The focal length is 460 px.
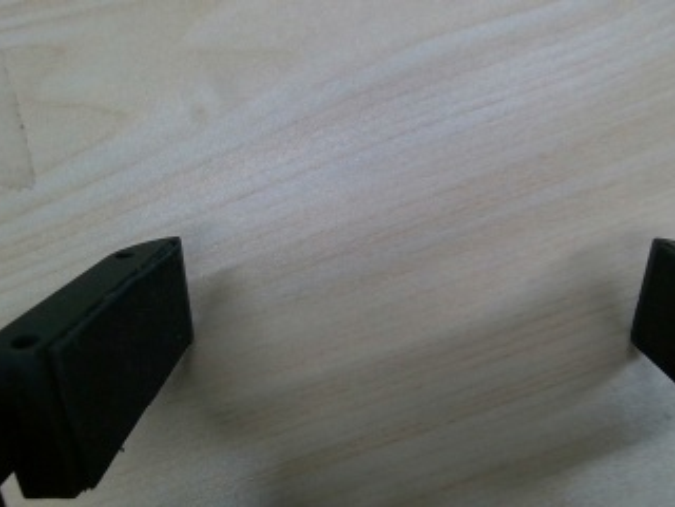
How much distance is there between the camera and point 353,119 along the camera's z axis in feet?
0.350

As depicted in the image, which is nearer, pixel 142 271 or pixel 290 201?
pixel 142 271

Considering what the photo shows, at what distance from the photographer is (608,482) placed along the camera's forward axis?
90 millimetres

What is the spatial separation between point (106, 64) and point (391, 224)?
0.078 metres

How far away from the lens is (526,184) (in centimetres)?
10.1

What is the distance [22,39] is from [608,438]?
6.42 inches

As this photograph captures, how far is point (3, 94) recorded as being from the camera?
116mm

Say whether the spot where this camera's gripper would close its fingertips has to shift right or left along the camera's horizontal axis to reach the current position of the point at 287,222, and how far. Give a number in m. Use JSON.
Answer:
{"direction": "left", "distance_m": 0.031}

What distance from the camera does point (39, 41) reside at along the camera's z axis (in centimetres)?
11.7

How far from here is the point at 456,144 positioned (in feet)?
0.339

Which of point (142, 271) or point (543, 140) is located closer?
point (142, 271)

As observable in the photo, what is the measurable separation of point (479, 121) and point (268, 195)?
52mm

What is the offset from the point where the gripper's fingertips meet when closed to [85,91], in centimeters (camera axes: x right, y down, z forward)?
(-8.0, -4.0, 0.4)

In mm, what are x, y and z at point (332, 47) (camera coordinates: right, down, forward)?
(-1, -49, 110)

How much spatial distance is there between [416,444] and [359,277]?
0.037 m

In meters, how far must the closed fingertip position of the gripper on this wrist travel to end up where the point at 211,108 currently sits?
0.061

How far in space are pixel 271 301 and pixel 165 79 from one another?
5.9 cm

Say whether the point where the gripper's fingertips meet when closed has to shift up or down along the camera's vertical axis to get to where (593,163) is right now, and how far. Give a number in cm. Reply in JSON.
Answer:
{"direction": "up", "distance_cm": 2.3}

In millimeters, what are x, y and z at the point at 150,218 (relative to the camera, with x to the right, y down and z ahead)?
(-42, -8, 108)

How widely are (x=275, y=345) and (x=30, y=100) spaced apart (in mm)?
83

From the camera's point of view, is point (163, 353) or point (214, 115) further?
point (214, 115)

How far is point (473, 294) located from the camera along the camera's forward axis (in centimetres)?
9.8

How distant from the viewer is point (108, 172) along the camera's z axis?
0.363 feet

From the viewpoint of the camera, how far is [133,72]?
0.113m

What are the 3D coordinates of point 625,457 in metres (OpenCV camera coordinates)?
(0.060, 0.043, 0.090)
